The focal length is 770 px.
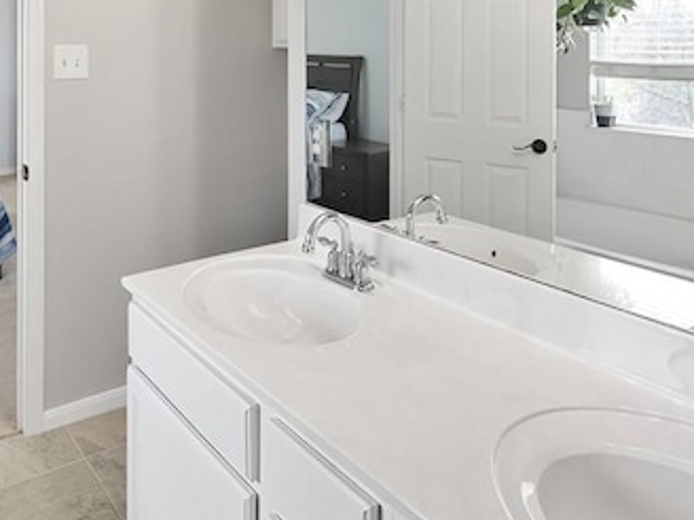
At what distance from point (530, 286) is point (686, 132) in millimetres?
383

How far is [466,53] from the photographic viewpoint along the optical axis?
165cm

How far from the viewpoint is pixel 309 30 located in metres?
2.16

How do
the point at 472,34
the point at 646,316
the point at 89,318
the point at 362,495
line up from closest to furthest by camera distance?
the point at 362,495
the point at 646,316
the point at 472,34
the point at 89,318

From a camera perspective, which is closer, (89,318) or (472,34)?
(472,34)

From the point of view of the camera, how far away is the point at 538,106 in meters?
1.46

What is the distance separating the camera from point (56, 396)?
2692 mm

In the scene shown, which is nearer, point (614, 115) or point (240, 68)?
point (614, 115)

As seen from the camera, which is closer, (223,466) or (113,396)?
(223,466)

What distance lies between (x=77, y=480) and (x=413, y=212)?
1406 millimetres

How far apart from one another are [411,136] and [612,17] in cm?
61

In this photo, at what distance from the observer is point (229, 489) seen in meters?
1.27

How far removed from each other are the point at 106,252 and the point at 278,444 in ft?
5.93

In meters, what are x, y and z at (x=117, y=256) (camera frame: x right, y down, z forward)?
(-0.85, -0.01, 2.78)

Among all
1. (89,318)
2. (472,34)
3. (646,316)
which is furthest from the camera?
(89,318)

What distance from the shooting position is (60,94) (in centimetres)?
255

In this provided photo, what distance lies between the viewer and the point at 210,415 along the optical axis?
4.38 ft

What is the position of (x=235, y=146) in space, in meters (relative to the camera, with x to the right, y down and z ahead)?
(-0.45, -0.45, 3.06)

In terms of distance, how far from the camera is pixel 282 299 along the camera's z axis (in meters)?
1.86

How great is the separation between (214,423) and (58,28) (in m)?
1.75

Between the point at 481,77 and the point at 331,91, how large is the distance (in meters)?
0.58

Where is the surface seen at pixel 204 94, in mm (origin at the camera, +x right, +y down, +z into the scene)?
(-549, -629, 2938)

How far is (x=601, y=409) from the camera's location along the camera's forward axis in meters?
1.11
